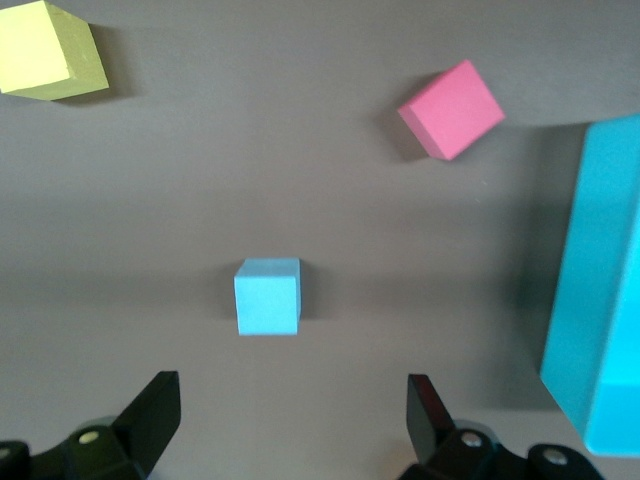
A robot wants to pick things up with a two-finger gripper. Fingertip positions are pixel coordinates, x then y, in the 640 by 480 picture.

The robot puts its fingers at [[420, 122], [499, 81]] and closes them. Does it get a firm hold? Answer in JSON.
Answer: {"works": false, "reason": "finger_hits_object"}

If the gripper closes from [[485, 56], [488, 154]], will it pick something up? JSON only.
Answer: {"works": false, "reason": "slips"}

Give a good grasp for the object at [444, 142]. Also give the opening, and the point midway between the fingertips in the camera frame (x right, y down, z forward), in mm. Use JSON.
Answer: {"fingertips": [[420, 75], [470, 149]], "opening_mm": 84, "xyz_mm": [116, -120, 361]}

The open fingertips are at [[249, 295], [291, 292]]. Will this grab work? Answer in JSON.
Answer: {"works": false, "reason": "too_narrow"}

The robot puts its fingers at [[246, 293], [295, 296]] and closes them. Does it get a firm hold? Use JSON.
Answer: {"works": false, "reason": "too_narrow"}

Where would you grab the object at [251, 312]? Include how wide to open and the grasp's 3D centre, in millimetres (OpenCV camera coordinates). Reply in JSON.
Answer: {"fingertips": [[233, 293], [308, 294]], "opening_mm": 78, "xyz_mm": [-53, 54, 401]}

